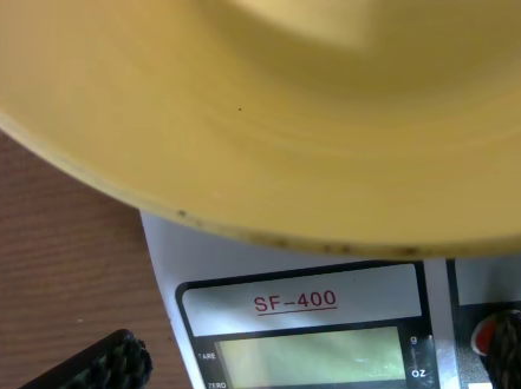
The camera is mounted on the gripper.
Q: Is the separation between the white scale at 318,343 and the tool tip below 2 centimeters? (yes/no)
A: yes
